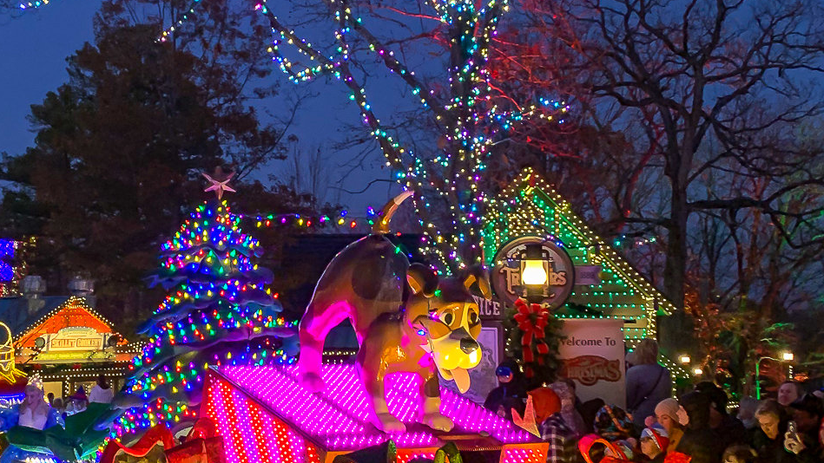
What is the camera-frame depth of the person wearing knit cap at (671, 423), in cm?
877.3
